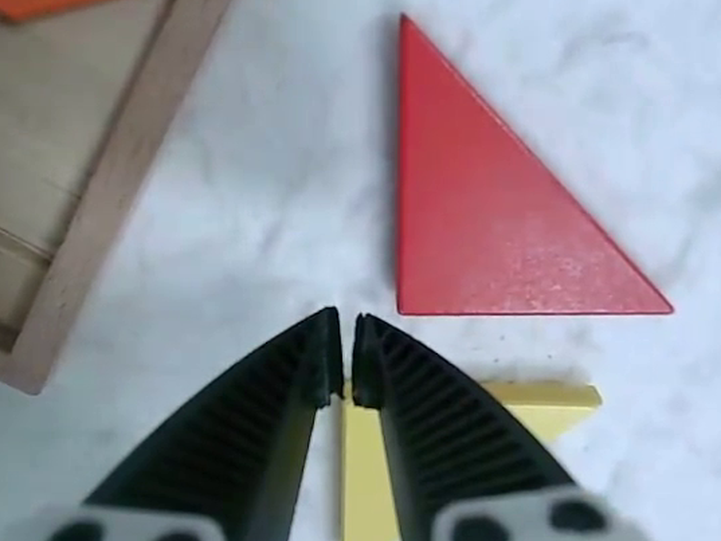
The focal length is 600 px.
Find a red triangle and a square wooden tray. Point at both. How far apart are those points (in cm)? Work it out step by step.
Red triangle: pixel (494, 236), depth ≈ 13.8 cm
Square wooden tray: pixel (49, 159), depth ≈ 13.8 cm
Difference across the image ≈ 10.3 cm
Depth difference = 13.8 − 13.8 = 0.0 cm
Distance = √(difference across the image² + depth difference²) = √(10.3² + 0.0²) = 10.3 cm
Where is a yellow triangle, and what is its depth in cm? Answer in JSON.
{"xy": [548, 410], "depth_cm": 15.8}
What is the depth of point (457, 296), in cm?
14.3
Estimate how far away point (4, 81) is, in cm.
13.2
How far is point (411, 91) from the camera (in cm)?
12.5
